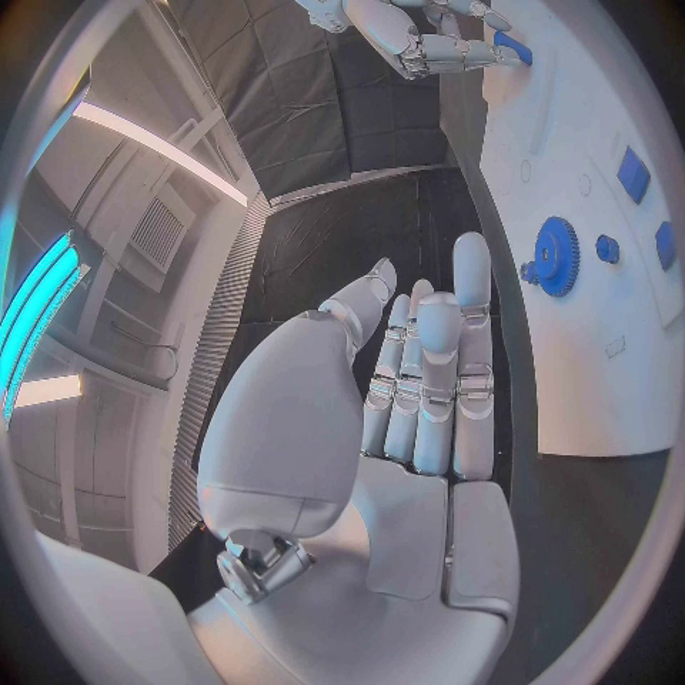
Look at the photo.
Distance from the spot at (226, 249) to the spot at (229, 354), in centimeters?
around 96.6 centimetres

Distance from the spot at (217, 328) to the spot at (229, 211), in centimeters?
around 132.9 centimetres

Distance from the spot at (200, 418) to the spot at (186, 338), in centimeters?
around 65.2 centimetres

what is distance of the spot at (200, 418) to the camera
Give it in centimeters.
around 96.8 centimetres

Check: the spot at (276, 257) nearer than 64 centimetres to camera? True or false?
false

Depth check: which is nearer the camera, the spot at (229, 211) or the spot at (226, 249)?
the spot at (226, 249)

